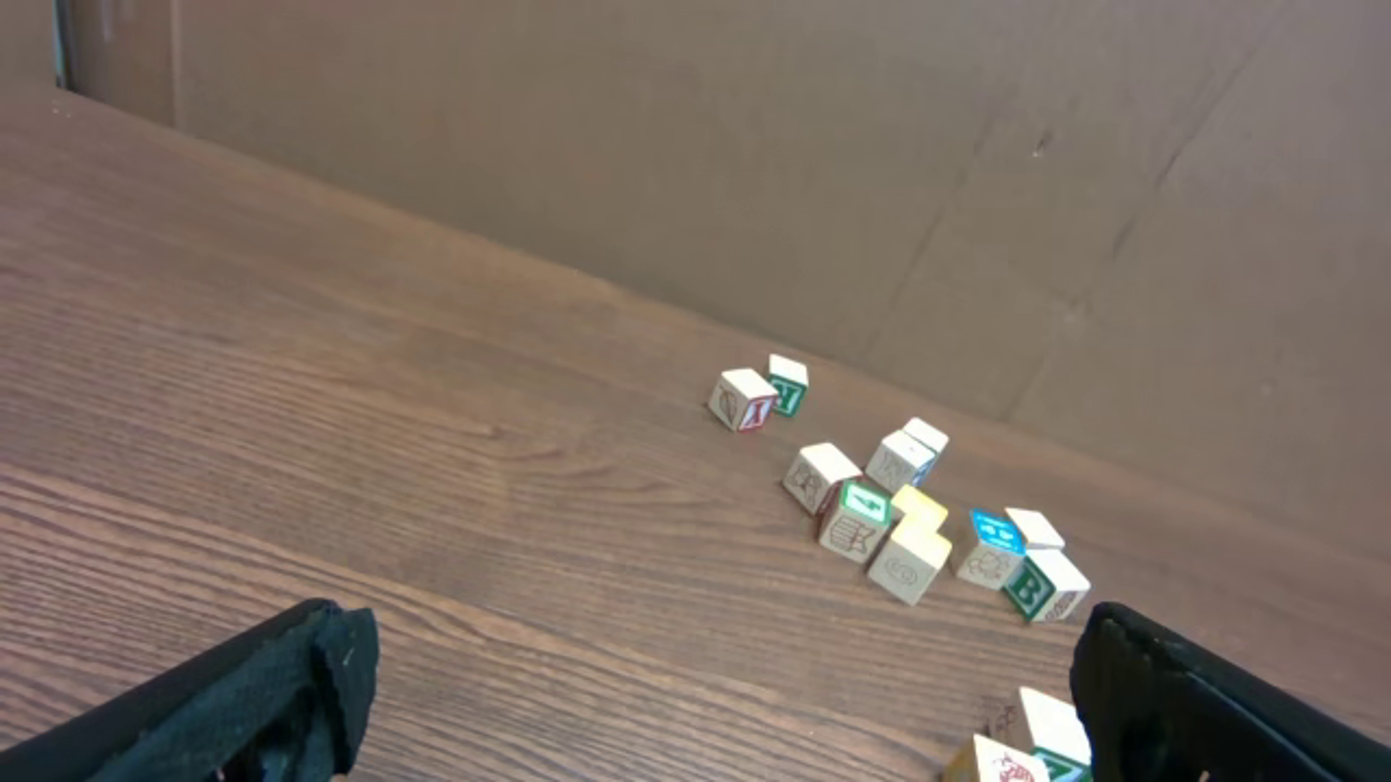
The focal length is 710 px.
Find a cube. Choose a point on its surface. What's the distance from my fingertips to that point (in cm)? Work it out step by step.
Where the fingertips would meet: pixel (690, 643), depth ≈ 9.5 cm
Cube: pixel (742, 400), depth ≈ 46.9 cm
Ahead = object depth - fingertip depth = 46.9 - 9.5 = 37.4 cm
Right of the fingertips ≈ 3.0 cm
Down from the fingertips ≈ -2.9 cm
Distance = √(ahead² + right² + down²) = √(37.4² + 3.0² + (-2.9)²) = 37.6 cm
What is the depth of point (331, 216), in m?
0.545
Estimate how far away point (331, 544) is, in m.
0.292
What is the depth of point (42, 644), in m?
0.223
